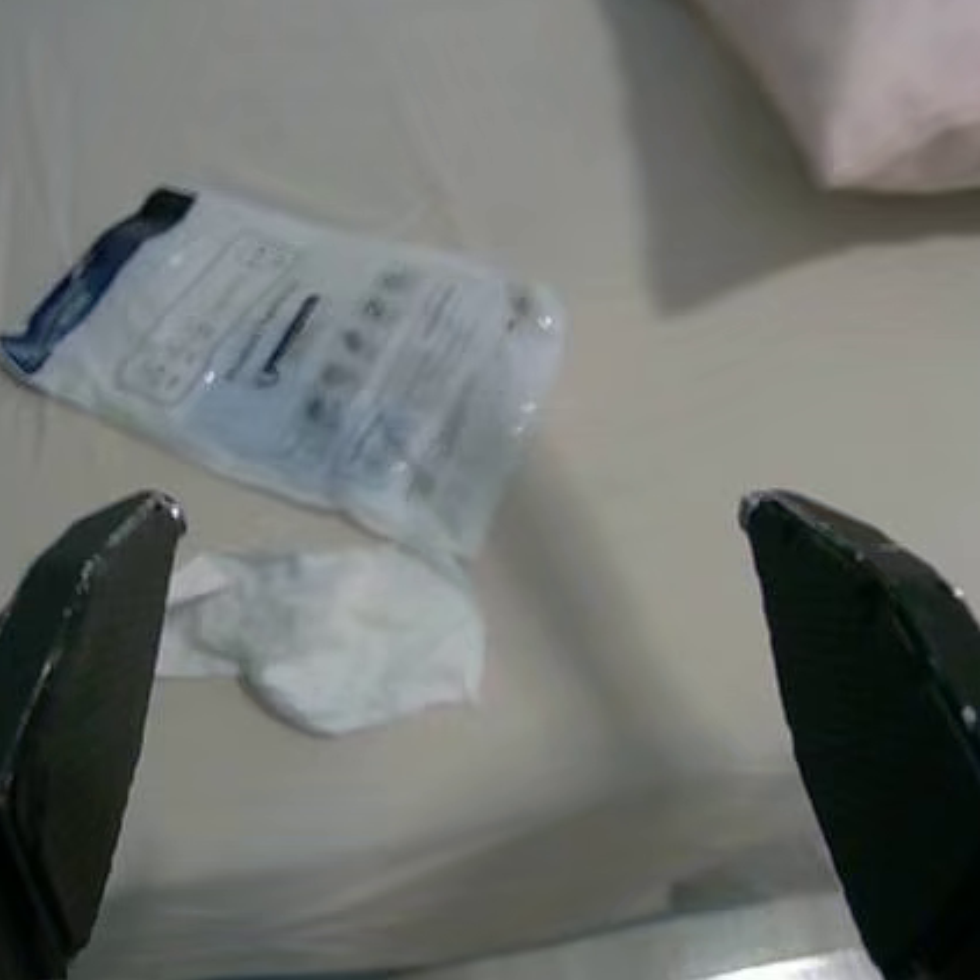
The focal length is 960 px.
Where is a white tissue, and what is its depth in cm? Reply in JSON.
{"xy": [349, 642], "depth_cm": 45.8}
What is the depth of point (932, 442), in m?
0.462
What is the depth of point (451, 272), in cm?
57.5
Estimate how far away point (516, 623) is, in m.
0.451
